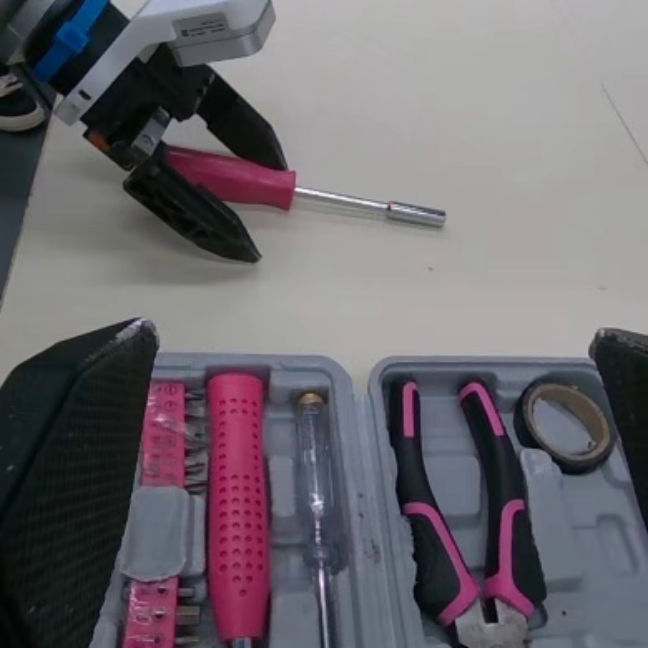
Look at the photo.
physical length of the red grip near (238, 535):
10cm
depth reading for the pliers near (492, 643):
22cm
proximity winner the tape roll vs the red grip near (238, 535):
the red grip
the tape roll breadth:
4cm
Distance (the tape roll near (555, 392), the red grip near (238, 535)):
16cm
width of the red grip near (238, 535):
2cm
